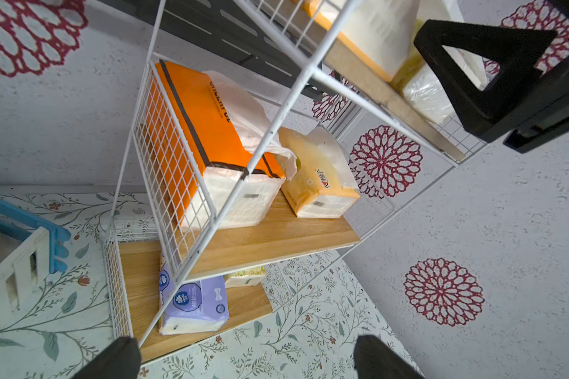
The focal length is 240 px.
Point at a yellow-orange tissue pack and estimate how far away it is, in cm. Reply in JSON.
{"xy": [321, 192], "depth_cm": 29.7}
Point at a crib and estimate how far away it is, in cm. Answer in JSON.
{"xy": [34, 261], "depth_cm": 30.6}
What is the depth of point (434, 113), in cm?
24.8
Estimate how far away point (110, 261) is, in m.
0.396
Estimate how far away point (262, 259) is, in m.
0.243
